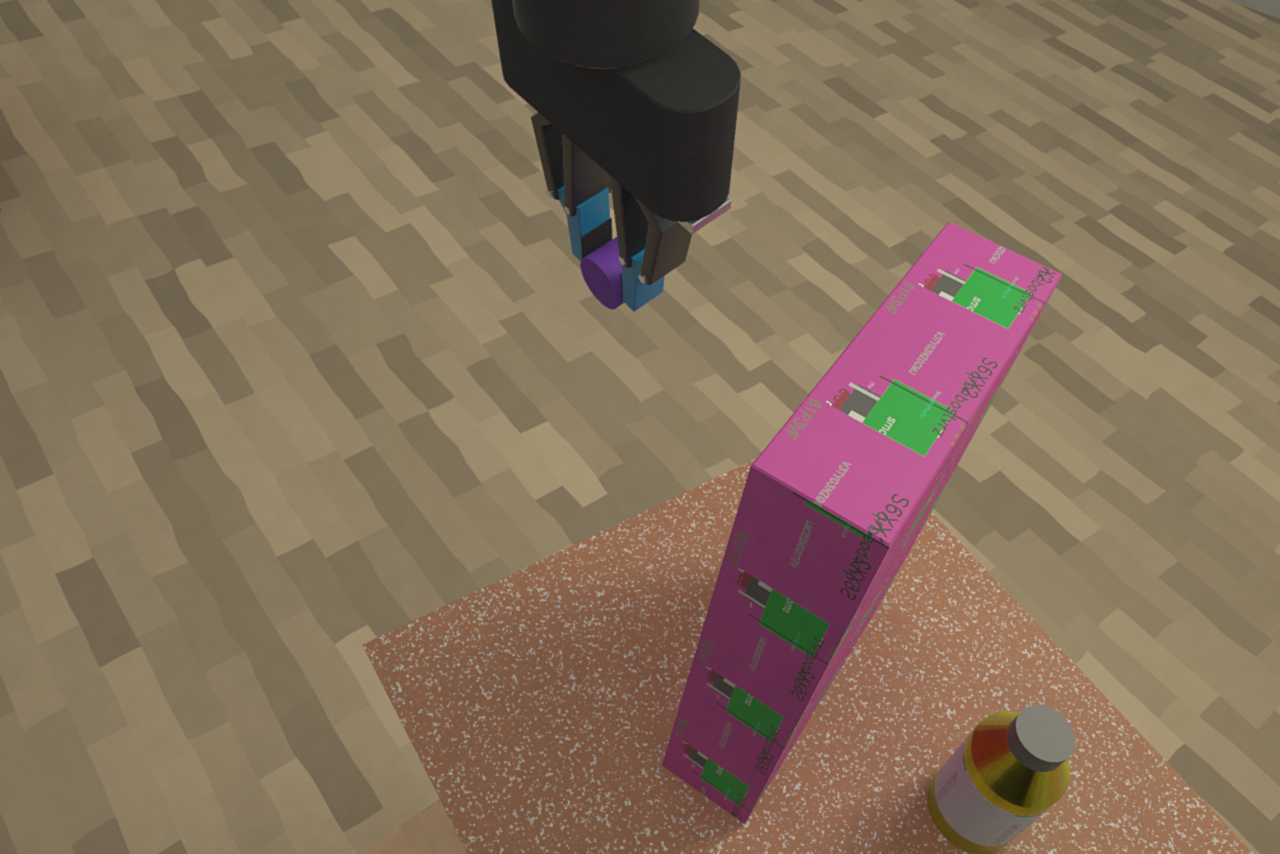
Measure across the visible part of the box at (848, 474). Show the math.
Physical span ≈ 33.4 cm
Endpoints: (681, 778), (980, 236)
Span in pixels = sqrt((980 - 681)^2 + (778 - 236)^2) = 619 px
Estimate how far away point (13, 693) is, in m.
1.227
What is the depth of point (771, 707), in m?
0.471
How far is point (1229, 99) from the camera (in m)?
2.431
